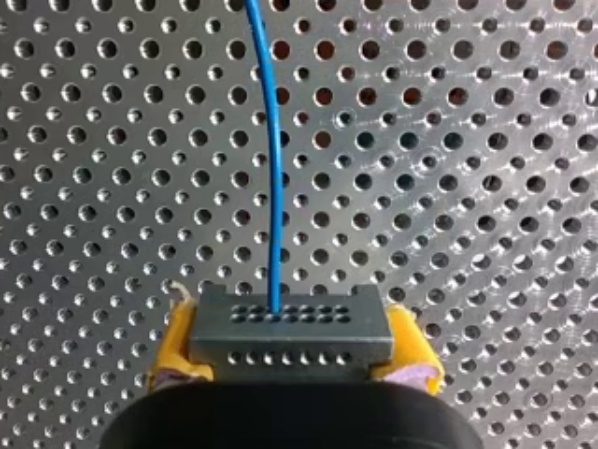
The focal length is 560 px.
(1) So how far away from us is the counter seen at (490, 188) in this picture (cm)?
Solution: 27.5 cm
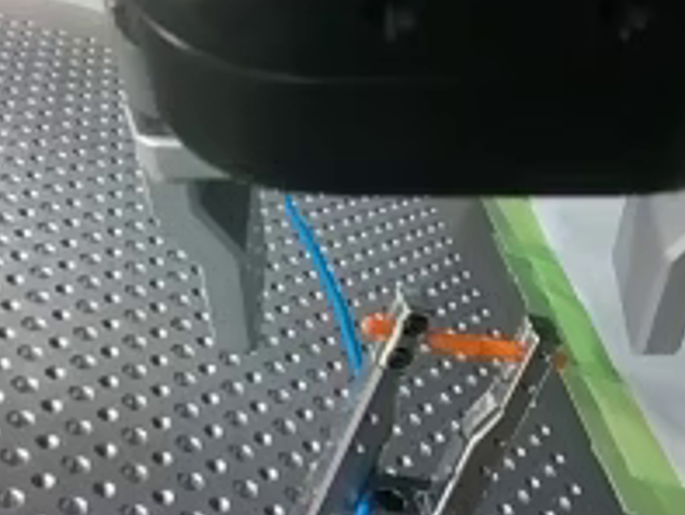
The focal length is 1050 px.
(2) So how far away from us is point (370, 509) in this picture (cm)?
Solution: 19.6 cm
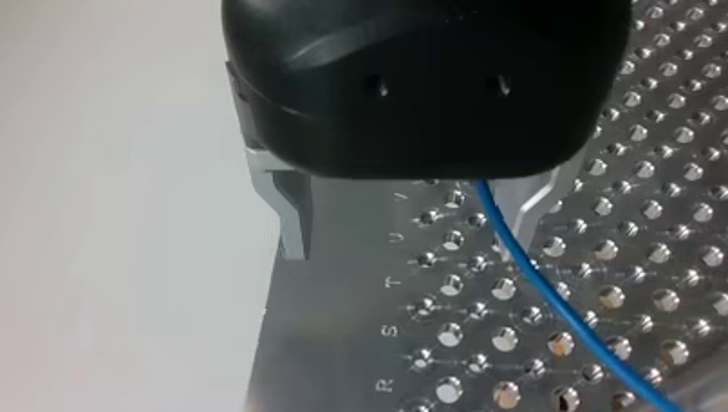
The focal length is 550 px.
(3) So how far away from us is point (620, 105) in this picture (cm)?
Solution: 25.7 cm
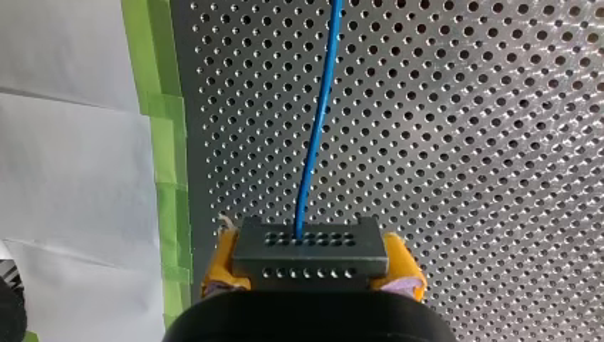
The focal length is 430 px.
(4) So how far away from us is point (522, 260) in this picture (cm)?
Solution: 47.0 cm
